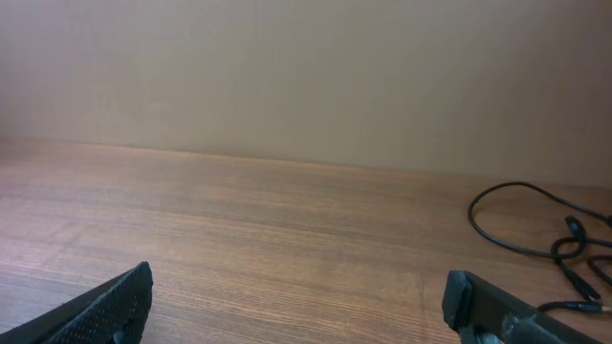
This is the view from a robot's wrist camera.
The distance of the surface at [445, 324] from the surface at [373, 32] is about 44.1 cm.
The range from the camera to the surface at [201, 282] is 34.4 cm.
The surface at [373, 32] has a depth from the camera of 51.9 cm.
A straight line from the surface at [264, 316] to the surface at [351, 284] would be 10.1 cm long.
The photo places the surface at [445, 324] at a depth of 29.8 cm.
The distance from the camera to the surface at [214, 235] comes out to 42.1 cm.
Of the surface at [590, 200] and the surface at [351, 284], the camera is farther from the surface at [590, 200].
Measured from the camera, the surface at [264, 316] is 30.5 cm away.
